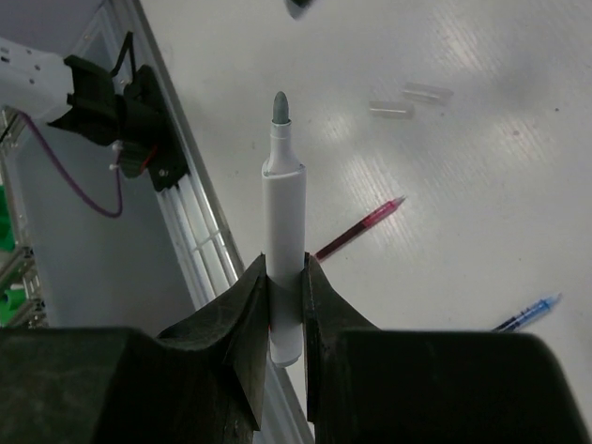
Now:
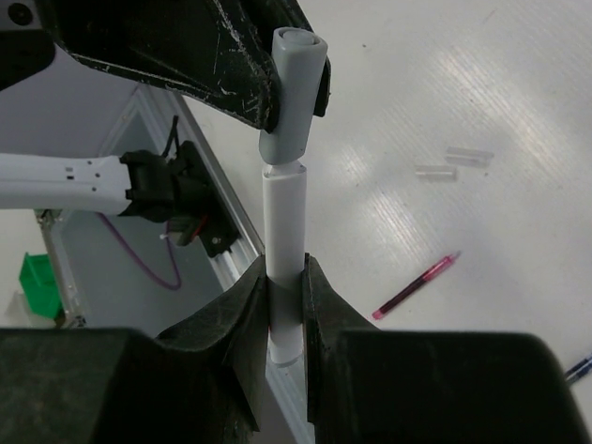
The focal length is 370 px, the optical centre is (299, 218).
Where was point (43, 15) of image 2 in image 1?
moved
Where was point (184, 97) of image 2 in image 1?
[148, 18]
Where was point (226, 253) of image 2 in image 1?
[173, 189]
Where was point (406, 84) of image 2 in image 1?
[373, 11]
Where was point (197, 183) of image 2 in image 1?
[148, 109]
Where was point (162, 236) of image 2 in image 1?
[112, 166]
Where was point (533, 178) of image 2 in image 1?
[490, 121]
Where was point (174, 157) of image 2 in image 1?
[129, 81]
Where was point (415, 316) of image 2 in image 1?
[351, 264]
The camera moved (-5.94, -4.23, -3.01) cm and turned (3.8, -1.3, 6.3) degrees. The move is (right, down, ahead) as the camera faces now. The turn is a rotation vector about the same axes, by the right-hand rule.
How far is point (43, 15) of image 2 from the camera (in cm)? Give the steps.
Same point in image 1: it moved, so can't triangulate
Depth ≈ 11.3 cm
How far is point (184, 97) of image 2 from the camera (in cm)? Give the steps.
Same point in image 1: (148, 18)
Lens distortion: small
Without the rotation = (148, 18) rotated by (-3.8, 1.3, -6.3) degrees = (143, 67)
Parallax in x = 143 - 184 = -41 px
Pixels from centre = 143 - 299 = -156 px
Depth = (focal length · move right - pixels from centre · move ahead) / parallax = (370 · (-5.94) - (-156) · (-3.01)) / (-41) = (-2197.8 - 469.56) / (-41) = -2667.36 / (-41) = 65.1 cm
